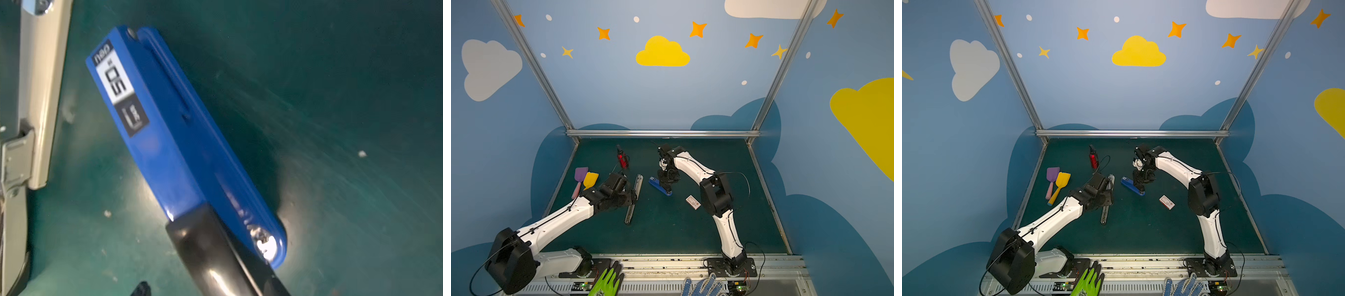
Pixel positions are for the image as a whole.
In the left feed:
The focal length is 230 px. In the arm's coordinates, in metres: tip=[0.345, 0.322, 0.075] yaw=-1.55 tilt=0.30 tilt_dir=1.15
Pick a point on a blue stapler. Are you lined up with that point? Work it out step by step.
Blue stapler: at (178, 139)
Going straight down, the gripper lands at: (204, 283)
Gap right in the picture ≈ -0.016 m
Gap up in the picture ≈ 0.052 m
Picture right, in the arm's axes = (cos(yaw), sin(yaw)) = (cos(-1.55), sin(-1.55)) = (0.021, -1.000)
Picture up, in the arm's axes = (-sin(yaw), cos(yaw)) = (1.000, 0.021)
Move = gap right × picture right + gap up × picture up = -0.016 × (0.021, -1.000) + 0.052 × (1.000, 0.021) = (0.052, 0.017) m
New position = tip + move = (0.345, 0.322) + (0.052, 0.017) = (0.397, 0.339) m
Distance to move = √(0.052² + 0.017²) = 0.055 m
Lined up (within 0.02 m)? 0.055 ≥ 0.02, so no
